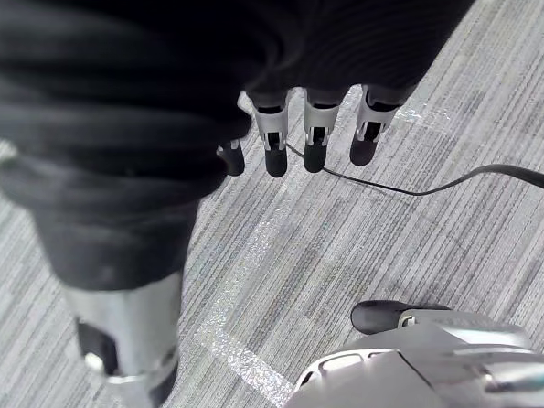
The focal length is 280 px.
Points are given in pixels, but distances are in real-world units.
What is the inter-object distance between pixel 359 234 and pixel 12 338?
0.93 metres

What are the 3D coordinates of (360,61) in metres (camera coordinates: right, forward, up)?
(0.026, 0.083, 0.041)

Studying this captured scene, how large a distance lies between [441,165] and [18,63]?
68.1 centimetres

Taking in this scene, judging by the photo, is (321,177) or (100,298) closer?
(100,298)

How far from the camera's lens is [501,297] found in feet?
1.72

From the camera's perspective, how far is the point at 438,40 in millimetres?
82

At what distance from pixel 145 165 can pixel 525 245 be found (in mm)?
713

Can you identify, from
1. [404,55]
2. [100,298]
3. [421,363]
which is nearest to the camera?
[100,298]

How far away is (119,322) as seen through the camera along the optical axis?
0.06m

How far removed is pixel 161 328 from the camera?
68 millimetres

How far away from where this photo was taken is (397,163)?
613 mm

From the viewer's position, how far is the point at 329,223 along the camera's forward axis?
60.6 centimetres

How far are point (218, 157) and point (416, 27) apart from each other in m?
0.06

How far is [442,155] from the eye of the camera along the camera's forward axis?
1.970 feet

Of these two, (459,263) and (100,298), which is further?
(459,263)

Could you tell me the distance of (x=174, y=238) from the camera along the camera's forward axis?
0.201 ft

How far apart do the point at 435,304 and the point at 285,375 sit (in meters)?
0.33

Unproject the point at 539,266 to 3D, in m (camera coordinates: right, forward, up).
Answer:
(0.509, 0.525, -0.119)

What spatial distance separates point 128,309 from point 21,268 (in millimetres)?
960

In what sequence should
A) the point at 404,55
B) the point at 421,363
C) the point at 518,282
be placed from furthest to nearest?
1. the point at 518,282
2. the point at 421,363
3. the point at 404,55

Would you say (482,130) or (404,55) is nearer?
(404,55)

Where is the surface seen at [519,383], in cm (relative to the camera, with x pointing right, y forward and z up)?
(14.4, 15.6, -10.5)

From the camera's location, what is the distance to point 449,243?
0.56 m
